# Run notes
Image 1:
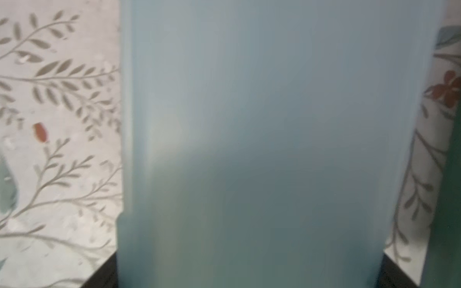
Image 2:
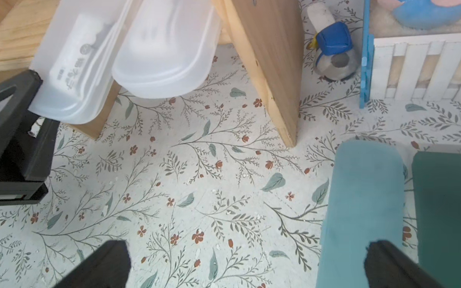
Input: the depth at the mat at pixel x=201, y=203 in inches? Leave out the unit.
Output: 15.1
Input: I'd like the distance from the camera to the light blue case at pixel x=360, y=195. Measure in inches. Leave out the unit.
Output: 11.8
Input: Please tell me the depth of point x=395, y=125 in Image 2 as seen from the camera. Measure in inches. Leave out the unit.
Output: 12.5
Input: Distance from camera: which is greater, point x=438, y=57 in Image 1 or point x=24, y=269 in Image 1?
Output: point x=24, y=269 in Image 1
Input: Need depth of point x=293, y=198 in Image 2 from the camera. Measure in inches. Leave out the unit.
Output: 13.2
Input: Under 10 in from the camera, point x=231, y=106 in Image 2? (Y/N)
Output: N
